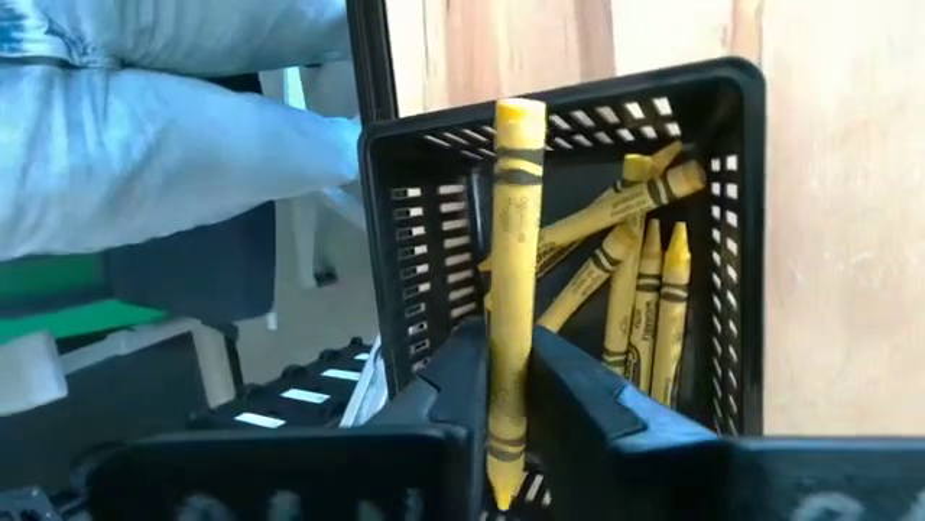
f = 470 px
From the wrist camera view, how far is the yellow crayon near 518,115 from the fingertips? Reply in plain English.
About 5.2 cm.
